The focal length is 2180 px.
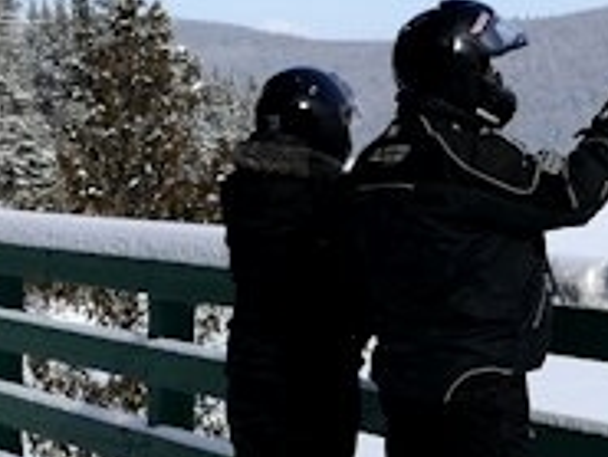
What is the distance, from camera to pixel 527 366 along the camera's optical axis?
5.07m

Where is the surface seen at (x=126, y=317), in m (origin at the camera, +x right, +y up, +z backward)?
(-1.73, -0.89, -22.14)

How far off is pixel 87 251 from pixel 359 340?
283cm

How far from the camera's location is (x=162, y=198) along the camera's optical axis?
29031 mm

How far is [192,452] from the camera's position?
790cm

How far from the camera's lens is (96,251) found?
28.2 feet

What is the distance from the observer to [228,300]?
7.32 m

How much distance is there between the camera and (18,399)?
382 inches

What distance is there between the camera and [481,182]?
4.90 meters

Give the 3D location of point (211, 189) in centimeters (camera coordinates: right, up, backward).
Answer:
(-124, 55, -3101)

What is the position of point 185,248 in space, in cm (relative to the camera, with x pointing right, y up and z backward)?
(-40, -7, -777)

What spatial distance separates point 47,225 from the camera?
9093 mm

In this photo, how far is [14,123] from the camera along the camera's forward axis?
258 ft
